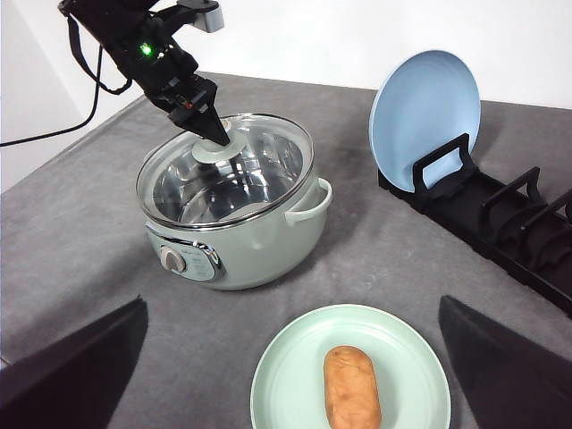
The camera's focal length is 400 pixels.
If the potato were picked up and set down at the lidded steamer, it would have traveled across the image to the left.
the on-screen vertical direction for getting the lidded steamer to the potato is down
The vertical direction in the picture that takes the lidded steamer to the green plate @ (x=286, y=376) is down.
